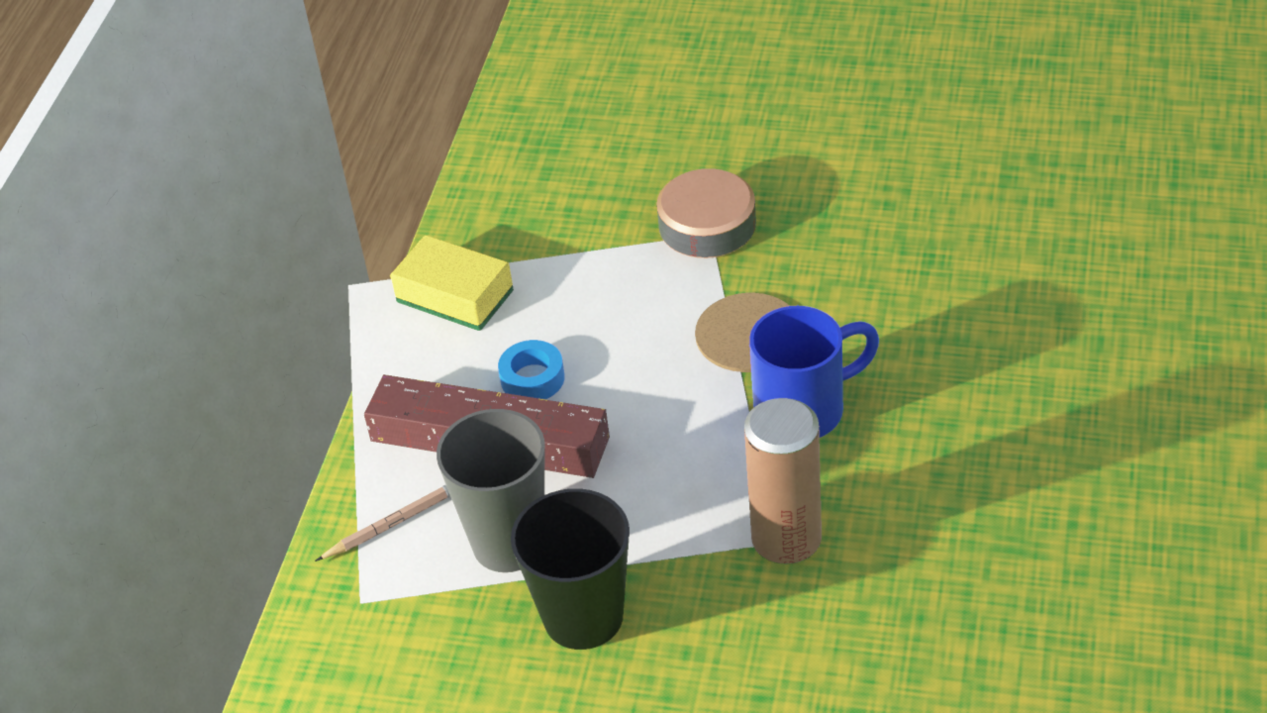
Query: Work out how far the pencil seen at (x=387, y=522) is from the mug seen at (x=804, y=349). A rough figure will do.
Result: 0.4 m
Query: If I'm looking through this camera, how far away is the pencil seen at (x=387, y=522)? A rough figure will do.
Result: 1.6 m
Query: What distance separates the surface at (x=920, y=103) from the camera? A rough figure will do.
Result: 2.0 m
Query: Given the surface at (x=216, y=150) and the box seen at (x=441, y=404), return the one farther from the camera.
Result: the surface at (x=216, y=150)
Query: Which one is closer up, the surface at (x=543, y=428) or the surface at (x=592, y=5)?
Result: the surface at (x=543, y=428)
